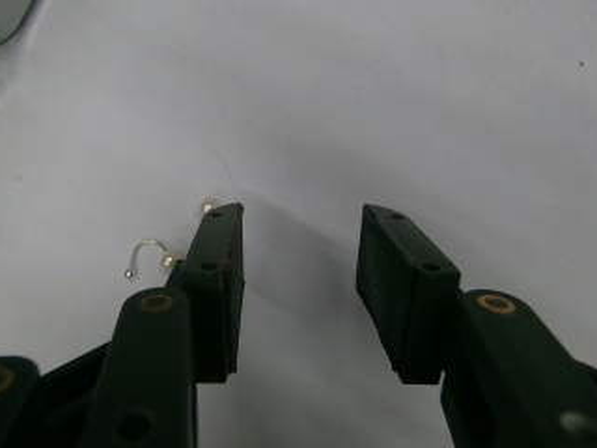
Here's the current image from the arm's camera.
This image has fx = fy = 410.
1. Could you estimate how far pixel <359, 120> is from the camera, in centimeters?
approx. 12.6 cm
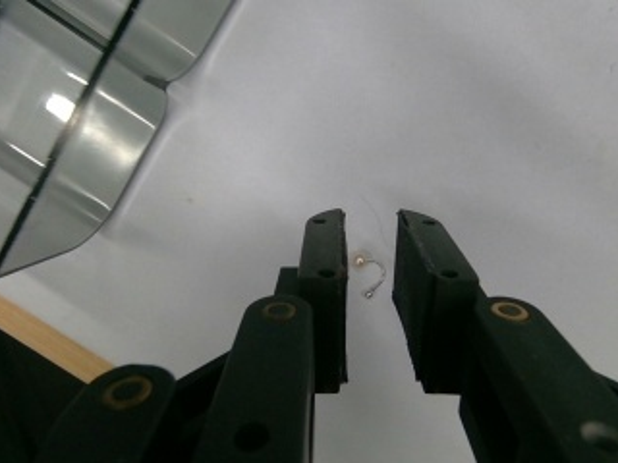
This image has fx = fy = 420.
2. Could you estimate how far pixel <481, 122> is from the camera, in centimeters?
approx. 13.1 cm
